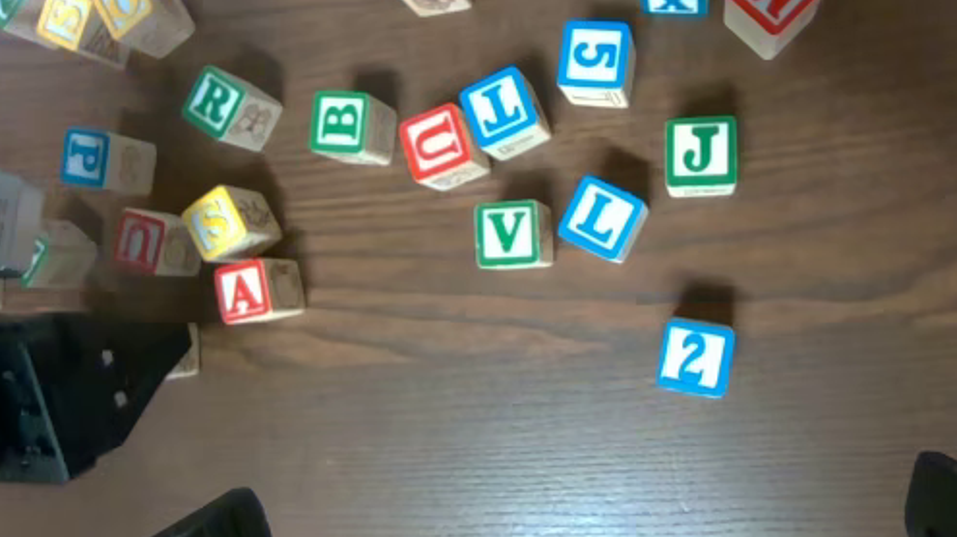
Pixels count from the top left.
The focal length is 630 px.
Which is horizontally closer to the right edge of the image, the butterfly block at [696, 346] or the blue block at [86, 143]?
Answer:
the butterfly block
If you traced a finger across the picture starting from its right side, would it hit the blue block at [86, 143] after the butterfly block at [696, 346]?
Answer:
yes
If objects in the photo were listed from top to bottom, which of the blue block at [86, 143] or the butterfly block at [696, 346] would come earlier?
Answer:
the blue block
